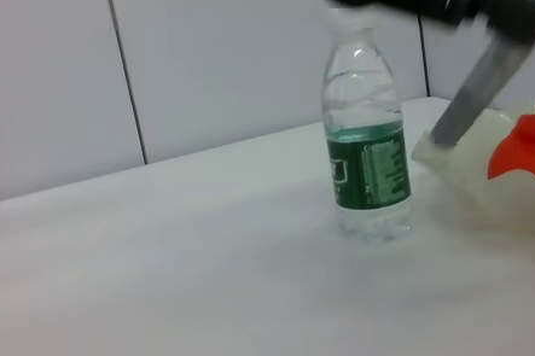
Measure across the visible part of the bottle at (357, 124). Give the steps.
Real size ≈ 5.9 cm
Endpoints: (324, 128), (402, 120)
Size in pixels = √((402 − 324)² + (128 − 120)²) = 78 px
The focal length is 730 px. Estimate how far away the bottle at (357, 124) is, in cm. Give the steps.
Distance from the camera = focal length × real size / size in pixels = 730 × 5.9 / 78 = 55.2 cm
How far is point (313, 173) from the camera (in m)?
0.757
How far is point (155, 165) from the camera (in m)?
0.884
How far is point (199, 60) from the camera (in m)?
0.909
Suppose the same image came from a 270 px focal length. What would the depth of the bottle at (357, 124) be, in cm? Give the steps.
Distance from the camera = focal length × real size / size in pixels = 270 × 5.9 / 78 = 20.4 cm
